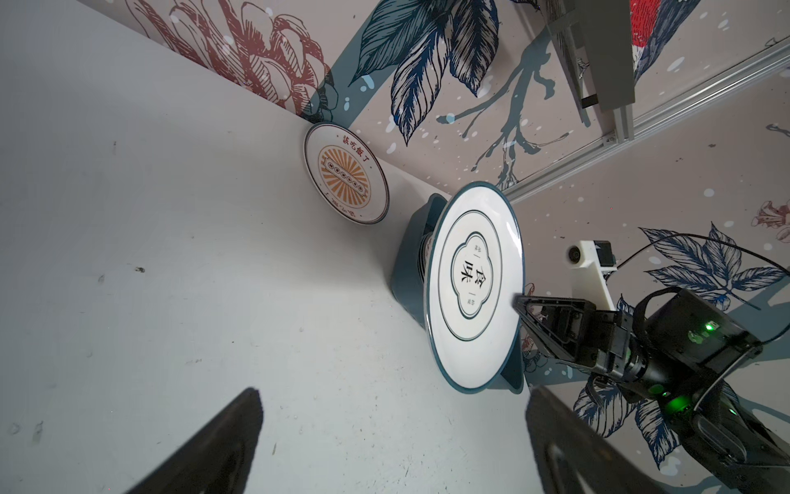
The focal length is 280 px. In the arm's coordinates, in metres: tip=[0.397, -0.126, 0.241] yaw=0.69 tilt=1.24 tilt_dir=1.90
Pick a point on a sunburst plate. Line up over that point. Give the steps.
Sunburst plate: pixel (346, 179)
Going straight down, the gripper lands at: (187, 434)
Offset right in the image ≈ 0.106 m
Offset up in the image ≈ 0.344 m
Image right, in the arm's axes = (cos(yaw), sin(yaw)) = (cos(0.69), sin(0.69)) = (0.771, 0.637)
Image up, in the arm's axes = (-sin(yaw), cos(yaw)) = (-0.637, 0.771)
Move = offset right × image right + offset up × image up = 0.106 × (0.771, 0.637) + 0.344 × (-0.637, 0.771) = (-0.137, 0.333) m
New position = tip + move = (0.397, -0.126) + (-0.137, 0.333) = (0.260, 0.207) m
Length of the move = √((-0.137)² + 0.333²) = 0.360 m
Lined up already (within 0.02 m)? 0.360 ≥ 0.02, so no
